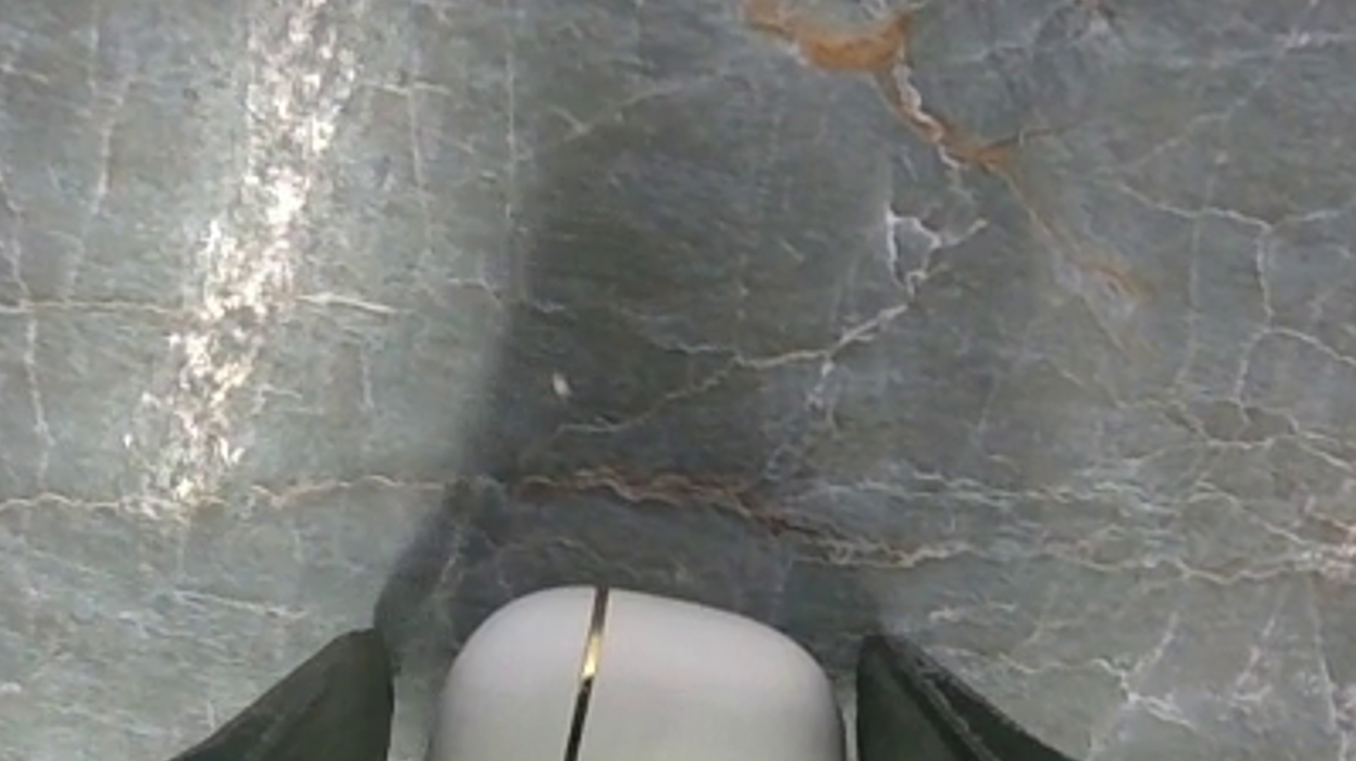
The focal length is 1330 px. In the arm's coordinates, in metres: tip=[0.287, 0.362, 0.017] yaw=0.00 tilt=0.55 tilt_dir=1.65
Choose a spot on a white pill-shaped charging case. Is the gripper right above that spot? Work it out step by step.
White pill-shaped charging case: pixel (633, 755)
Going straight down, the gripper lands at: (621, 663)
Error right in the image: about 0.002 m
Error up in the image: about -0.003 m
Image right, in the arm's axes = (cos(yaw), sin(yaw)) = (cos(0.00), sin(0.00)) = (1.000, 0.000)
Image up, in the arm's axes = (-sin(yaw), cos(yaw)) = (0.000, 1.000)
Move = error right * image right + error up * image up = 0.002 * (1.000, 0.000) + (-0.003) * (0.000, 1.000) = (0.002, -0.003) m
Target = tip + move = (0.287, 0.362) + (0.002, -0.003) = (0.289, 0.359) m
Length of the move = sqrt(0.002^2 + (-0.003)^2) = 0.004 m
Lined up (within 0.02 m)? 0.004 < 0.02, so yes
